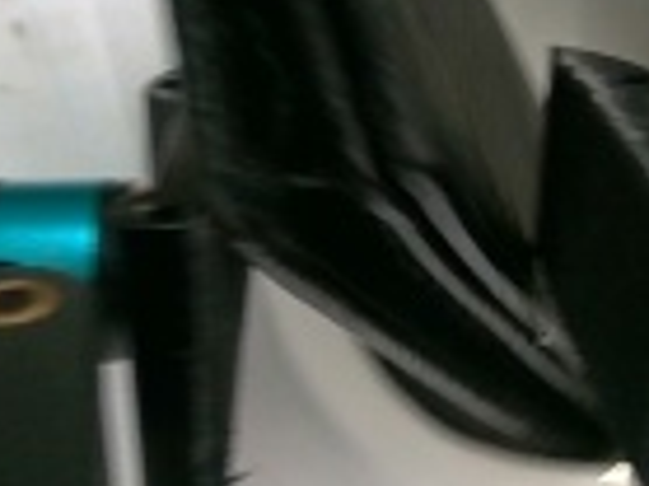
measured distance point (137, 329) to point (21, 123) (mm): 166
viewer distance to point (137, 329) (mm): 90
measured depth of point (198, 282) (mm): 88
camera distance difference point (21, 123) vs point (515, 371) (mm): 128
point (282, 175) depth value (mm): 93
